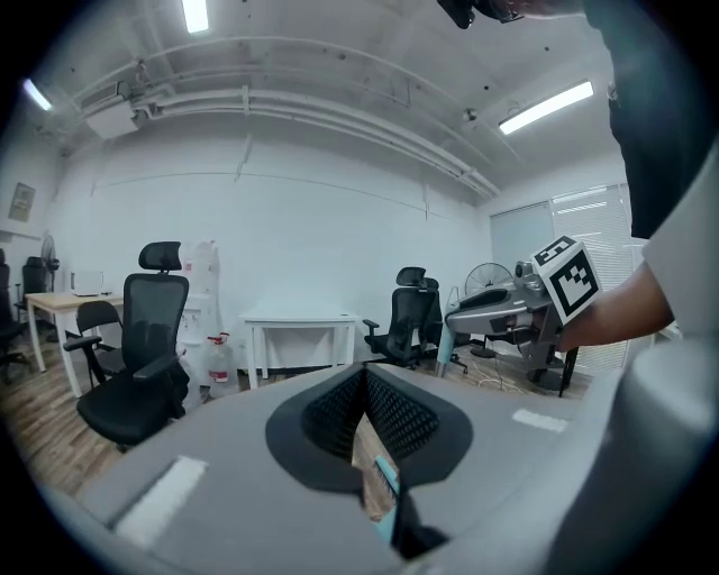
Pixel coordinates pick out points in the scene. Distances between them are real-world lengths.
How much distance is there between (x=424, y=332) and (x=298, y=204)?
5.668 feet

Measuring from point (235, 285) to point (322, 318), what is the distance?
0.944 meters

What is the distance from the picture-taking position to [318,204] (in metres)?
1.616

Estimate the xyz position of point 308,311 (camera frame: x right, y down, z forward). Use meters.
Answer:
(-0.423, 0.216, 1.343)

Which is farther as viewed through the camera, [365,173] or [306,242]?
[365,173]

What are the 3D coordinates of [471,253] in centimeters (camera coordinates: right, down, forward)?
(179.2, -51.8, 244.5)

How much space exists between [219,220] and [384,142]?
6.121 feet

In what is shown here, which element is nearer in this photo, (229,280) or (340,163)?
(229,280)

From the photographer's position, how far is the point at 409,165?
6.685ft

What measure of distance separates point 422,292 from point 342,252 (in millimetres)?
885

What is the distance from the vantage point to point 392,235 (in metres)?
1.925

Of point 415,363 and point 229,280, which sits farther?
point 415,363

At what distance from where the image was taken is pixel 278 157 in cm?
144.6

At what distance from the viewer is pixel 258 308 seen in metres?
1.365

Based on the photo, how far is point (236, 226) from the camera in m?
1.343

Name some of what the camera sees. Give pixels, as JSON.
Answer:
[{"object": "dustpan", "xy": [387, 526]}]

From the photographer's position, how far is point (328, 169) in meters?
1.644

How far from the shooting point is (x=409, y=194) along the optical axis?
6.623 feet
